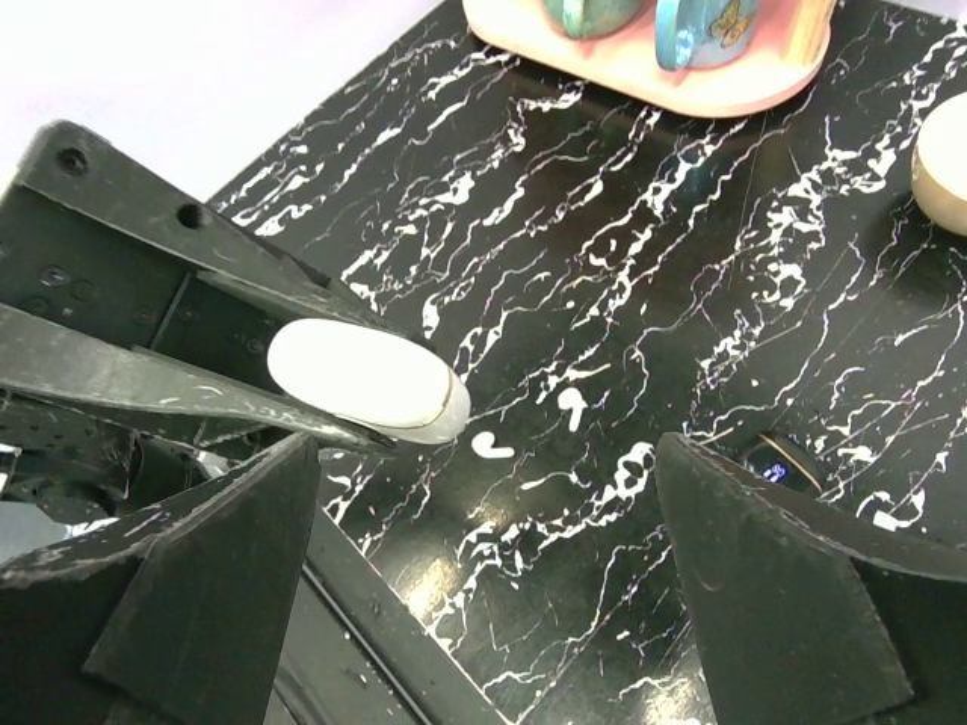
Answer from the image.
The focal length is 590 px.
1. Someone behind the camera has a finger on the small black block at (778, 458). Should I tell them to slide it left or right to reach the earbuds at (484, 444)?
left
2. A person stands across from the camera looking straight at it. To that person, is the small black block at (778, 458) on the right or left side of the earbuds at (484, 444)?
left
